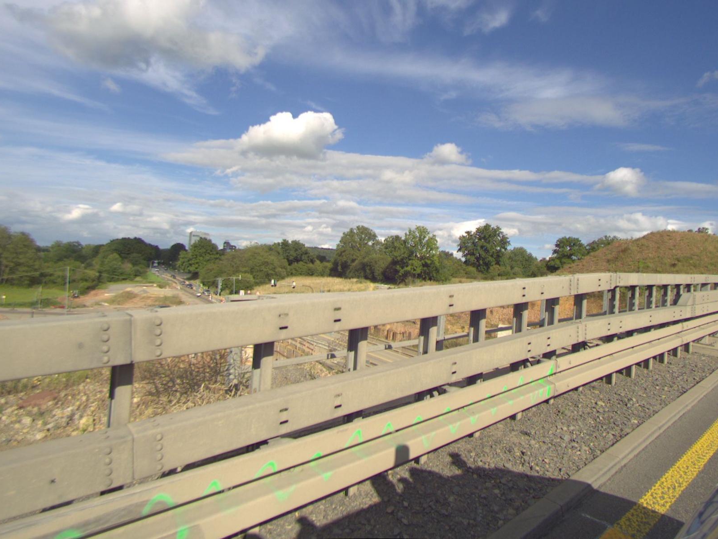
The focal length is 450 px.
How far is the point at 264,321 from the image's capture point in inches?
2686

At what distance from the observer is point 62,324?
50.0 m

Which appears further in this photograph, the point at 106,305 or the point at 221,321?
the point at 106,305

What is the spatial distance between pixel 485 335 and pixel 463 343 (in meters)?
4.97

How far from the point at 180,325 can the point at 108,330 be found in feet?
25.9

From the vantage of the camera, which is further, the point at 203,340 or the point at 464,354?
the point at 203,340

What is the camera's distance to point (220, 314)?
246 feet

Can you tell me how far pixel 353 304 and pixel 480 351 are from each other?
34466 millimetres

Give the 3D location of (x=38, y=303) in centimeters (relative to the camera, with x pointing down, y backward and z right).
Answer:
(491, -6866, -4810)

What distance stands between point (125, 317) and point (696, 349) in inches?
2653

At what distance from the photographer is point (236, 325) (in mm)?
61829

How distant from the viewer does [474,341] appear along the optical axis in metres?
43.6

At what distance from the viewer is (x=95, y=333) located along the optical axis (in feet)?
151

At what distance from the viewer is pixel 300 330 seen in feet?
172

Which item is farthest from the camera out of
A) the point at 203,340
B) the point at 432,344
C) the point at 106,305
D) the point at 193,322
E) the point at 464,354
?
the point at 106,305

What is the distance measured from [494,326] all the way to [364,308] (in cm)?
6834

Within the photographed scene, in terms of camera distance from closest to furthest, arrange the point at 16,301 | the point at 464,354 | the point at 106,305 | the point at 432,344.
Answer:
1. the point at 464,354
2. the point at 432,344
3. the point at 16,301
4. the point at 106,305

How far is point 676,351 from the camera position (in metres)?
7.05

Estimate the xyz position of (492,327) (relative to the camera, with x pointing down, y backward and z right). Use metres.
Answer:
(0.67, -5.39, 1.63)

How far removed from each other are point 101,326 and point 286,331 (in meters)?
21.7

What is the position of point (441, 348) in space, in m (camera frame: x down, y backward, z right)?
(7.33, -43.01, 8.01)

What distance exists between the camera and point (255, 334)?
53.1 m
